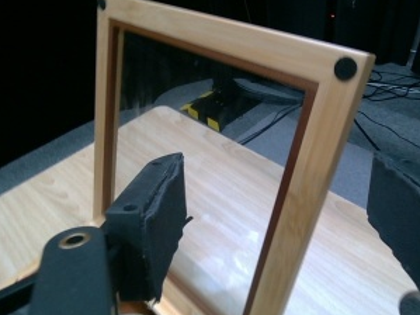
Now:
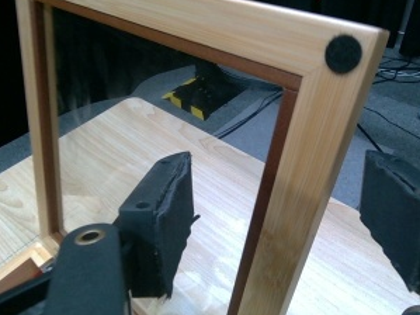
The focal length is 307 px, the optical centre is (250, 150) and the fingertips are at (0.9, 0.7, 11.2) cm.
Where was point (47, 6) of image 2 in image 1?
[121, 30]
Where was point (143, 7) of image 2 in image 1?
[206, 35]
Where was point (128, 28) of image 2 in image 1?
[191, 49]
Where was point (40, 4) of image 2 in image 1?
[116, 29]
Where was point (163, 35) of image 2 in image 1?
[220, 55]
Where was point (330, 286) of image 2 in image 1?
[339, 272]
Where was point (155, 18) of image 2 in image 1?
[214, 43]
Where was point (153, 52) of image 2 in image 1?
[209, 67]
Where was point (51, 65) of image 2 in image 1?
[119, 75]
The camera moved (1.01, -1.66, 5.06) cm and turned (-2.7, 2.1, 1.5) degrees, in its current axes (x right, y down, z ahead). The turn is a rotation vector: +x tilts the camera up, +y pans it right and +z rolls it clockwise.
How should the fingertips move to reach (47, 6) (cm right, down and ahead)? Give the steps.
In image 1: (121, 30)
Lens distortion: small
Without the rotation = (121, 30) rotated by (2.7, -2.1, -1.5) degrees = (101, 15)
Disparity in x = 101 - 47 = 54 px
Pixels from centre = 101 - 250 = -149 px
Depth = (focal length * move right - pixels from centre * move ahead) / disparity = (307 * 1.01 - (-149) * 5.06) / 54 = (310.07 - (-753.94)) / 54 = 1064.01 / 54 = 19.7 cm
Right of the camera ~ -13.3 cm
Down from the camera ~ -9.3 cm
From the fingertips = (right, down, depth) - fingertips = (-13.3, -9.3, 19.7) - (0.9, 0.7, 11.2) = (-14.2, -10.0, 8.5) cm
Would closing now pinch that exact spot? no
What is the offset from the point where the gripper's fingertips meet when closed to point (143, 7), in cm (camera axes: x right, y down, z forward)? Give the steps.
In image 1: (206, 35)
Lens distortion: small
Without the rotation = (206, 35) rotated by (2.7, -2.1, -1.5) degrees = (190, 19)
Disparity in x = 190 - 143 = 47 px
Pixels from centre = 190 - 250 = -60 px
Depth = (focal length * move right - pixels from centre * move ahead) / disparity = (307 * 1.01 - (-60) * 5.06) / 47 = (310.07 - (-303.6)) / 47 = 613.67 / 47 = 13.1 cm
Right of the camera = (x - centre x) * depth / focal length = (143 - 250) * 13.1 / 307 = -4.6 cm
Down from the camera = (y - centre y) * depth / focal length = (7 - 150) * 13.1 / 307 = -6.1 cm
From the fingertips = (right, down, depth) - fingertips = (-4.6, -6.1, 13.1) - (0.9, 0.7, 11.2) = (-5.5, -6.8, 1.9) cm
Would closing now pinch that exact spot? no
